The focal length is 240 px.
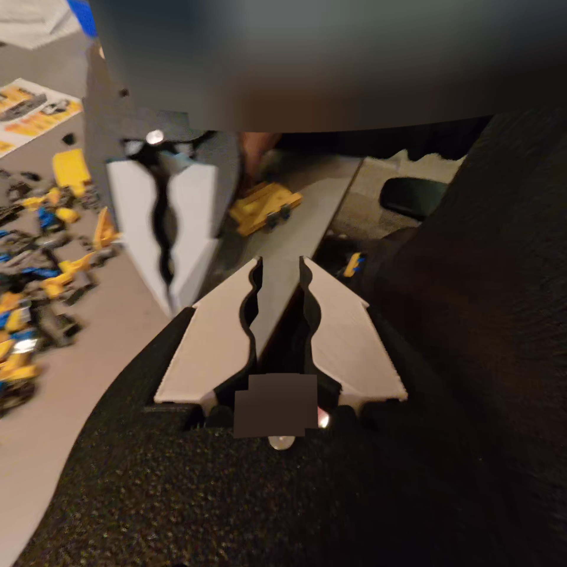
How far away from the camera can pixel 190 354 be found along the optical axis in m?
0.075

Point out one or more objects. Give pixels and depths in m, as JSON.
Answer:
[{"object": "yellow printed booklet", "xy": [27, 113], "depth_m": 0.288}]

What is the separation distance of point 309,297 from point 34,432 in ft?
0.583

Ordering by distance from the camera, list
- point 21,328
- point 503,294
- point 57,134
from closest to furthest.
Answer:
point 503,294, point 21,328, point 57,134

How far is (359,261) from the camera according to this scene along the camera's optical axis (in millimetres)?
345

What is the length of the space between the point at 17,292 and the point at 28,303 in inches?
0.67

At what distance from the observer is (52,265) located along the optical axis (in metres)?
0.185

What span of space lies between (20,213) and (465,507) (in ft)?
1.101

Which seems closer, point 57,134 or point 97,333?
point 97,333

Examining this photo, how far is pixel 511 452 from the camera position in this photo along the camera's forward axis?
105 millimetres

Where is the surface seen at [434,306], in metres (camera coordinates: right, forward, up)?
(0.110, 0.173, -0.016)

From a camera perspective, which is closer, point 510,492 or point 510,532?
point 510,532

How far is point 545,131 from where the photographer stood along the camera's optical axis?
13.9 cm

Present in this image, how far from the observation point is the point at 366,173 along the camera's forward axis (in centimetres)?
141.8

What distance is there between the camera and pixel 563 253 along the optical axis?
115 millimetres

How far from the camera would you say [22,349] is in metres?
0.152

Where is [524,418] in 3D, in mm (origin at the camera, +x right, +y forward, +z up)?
(109, 108, -61)

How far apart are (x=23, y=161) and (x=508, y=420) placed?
444 mm
